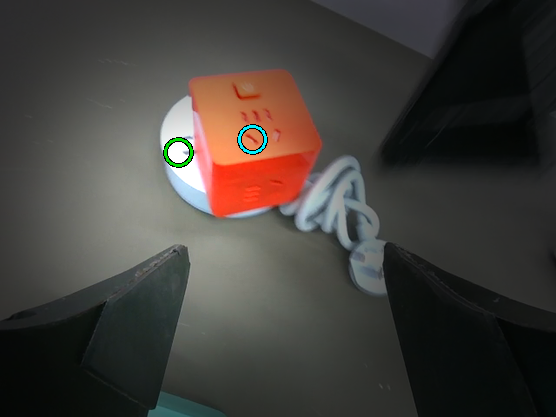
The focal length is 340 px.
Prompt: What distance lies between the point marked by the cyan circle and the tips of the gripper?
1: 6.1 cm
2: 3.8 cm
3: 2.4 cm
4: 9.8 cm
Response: 1

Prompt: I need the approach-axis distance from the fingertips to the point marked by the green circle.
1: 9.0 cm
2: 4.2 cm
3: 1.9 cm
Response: 1

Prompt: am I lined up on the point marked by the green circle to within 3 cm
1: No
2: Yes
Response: 1

